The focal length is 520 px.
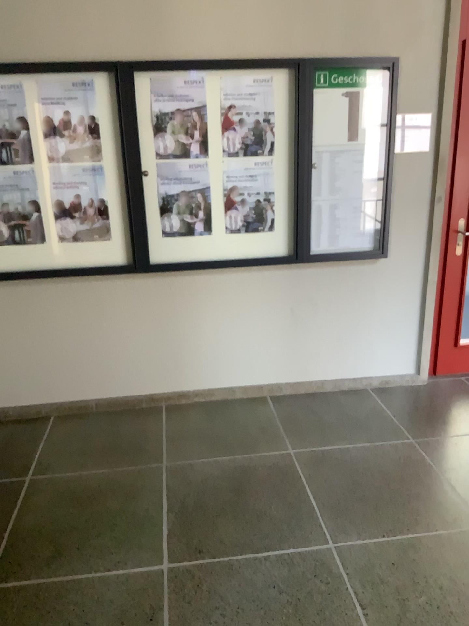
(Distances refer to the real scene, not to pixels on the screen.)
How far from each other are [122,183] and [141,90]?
498mm

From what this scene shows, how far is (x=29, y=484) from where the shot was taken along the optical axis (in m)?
2.55

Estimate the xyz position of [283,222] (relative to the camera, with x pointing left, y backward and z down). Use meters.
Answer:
(-0.30, -3.13, -0.50)

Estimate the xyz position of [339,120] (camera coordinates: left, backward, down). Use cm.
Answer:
(-61, -300, -107)

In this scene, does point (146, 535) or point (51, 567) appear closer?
point (51, 567)

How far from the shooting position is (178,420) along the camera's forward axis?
3119 mm

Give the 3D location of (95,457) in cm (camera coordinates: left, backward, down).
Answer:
(73, -277, 80)

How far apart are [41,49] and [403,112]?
2.01 meters

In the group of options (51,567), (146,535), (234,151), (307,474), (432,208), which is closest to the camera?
(51,567)

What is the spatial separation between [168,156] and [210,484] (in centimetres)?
176

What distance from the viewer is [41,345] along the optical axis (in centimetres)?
316

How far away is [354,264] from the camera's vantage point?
3281 mm

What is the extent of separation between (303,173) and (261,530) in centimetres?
193

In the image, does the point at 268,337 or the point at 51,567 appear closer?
the point at 51,567

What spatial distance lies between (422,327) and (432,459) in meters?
1.04

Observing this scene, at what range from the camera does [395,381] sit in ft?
11.5

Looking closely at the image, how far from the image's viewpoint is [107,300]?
314cm

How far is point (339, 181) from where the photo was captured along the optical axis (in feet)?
10.2

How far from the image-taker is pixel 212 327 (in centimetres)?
328

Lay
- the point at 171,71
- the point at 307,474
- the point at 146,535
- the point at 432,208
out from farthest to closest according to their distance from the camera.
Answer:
the point at 432,208 > the point at 171,71 > the point at 307,474 > the point at 146,535

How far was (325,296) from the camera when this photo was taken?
3.31 meters

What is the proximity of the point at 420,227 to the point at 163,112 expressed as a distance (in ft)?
5.52

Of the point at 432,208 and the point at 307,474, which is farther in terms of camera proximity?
the point at 432,208
